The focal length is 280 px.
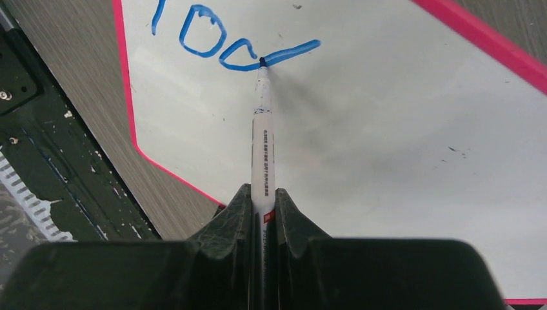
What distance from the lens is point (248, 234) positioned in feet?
0.315

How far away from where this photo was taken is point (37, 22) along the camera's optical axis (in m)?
0.301

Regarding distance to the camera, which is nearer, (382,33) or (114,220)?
(382,33)

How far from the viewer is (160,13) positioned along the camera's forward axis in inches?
6.07

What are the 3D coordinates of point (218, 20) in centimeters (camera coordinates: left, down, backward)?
(2.6, -7.1, -14.2)

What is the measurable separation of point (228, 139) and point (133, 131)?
12.9 centimetres

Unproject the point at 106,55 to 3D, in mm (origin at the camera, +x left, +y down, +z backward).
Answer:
(183, -115, -309)

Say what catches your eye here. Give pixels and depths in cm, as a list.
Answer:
- white marker (262,139): 12.6 cm

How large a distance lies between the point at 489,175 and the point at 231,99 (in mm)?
154

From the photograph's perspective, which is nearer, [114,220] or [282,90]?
[282,90]

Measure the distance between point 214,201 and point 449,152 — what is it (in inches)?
10.48

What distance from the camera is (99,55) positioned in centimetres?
30.9

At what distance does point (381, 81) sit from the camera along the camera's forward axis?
0.129m

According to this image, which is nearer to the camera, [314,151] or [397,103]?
[397,103]

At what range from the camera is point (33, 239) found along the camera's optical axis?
0.358m

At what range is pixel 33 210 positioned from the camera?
13.75 inches

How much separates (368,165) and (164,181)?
258 millimetres

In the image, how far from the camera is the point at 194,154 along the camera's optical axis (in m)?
0.277
